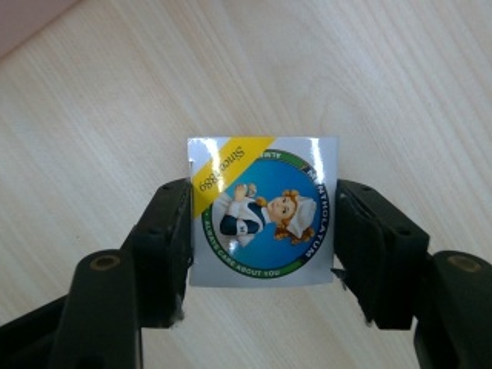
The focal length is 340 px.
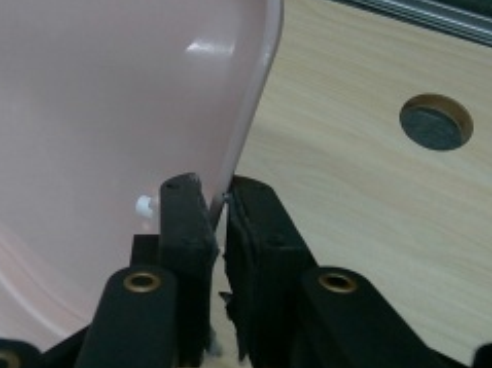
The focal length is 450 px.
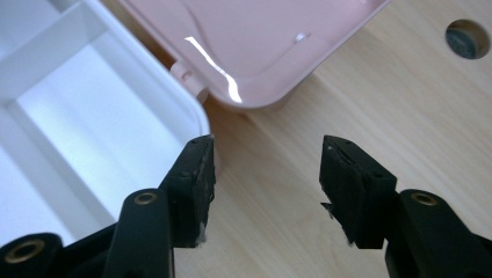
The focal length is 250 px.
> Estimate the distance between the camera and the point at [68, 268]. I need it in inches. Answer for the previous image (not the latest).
6.4 inches
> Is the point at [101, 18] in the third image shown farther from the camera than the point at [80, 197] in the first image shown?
No
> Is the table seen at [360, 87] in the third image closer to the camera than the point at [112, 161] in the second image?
No
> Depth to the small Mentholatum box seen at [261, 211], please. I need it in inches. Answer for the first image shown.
3.8 inches
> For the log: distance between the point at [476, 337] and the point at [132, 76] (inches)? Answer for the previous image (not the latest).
10.0 inches
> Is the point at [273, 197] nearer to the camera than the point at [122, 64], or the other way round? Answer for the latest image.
The point at [122, 64]
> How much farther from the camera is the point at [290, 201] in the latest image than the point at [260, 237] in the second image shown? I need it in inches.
6.0 inches
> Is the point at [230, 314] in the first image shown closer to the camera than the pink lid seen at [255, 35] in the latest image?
No
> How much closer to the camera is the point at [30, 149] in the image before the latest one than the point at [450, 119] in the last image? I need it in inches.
3.7 inches
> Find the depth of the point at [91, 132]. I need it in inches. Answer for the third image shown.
5.6 inches
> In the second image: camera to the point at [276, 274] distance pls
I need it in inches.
3.1 inches
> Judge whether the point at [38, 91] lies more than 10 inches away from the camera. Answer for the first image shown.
No
